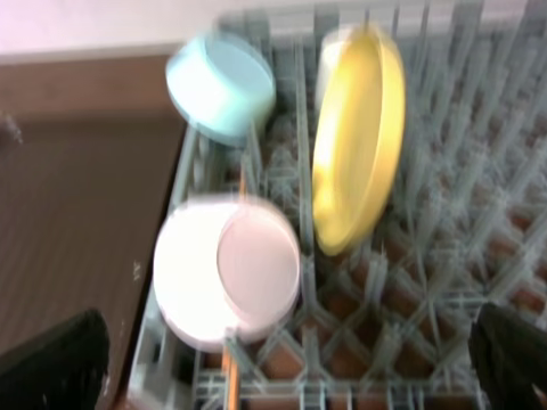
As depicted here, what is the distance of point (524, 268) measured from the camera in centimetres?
32.4

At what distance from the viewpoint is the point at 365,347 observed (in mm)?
309

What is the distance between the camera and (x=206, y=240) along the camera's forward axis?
0.25 metres

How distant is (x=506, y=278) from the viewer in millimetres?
323

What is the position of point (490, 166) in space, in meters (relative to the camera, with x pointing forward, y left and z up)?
(0.391, -0.235, 0.041)

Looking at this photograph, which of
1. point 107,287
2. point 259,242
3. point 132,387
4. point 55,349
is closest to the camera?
point 55,349

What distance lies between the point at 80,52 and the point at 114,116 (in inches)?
8.47

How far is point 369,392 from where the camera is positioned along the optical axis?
0.942ft

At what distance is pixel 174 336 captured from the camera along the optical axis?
0.28 metres

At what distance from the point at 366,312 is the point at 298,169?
0.557ft

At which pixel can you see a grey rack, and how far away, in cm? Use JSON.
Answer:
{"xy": [458, 262], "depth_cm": 33.9}

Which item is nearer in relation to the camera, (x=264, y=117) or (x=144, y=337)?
(x=144, y=337)

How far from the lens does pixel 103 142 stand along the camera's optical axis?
19.91 inches

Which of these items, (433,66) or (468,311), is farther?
(433,66)

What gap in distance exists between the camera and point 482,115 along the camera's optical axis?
434 millimetres

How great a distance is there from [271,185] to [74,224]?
0.759 ft

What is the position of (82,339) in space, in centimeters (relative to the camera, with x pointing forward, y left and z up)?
(8.4, 4.3, -3.0)

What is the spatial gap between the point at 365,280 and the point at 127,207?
28.0 centimetres
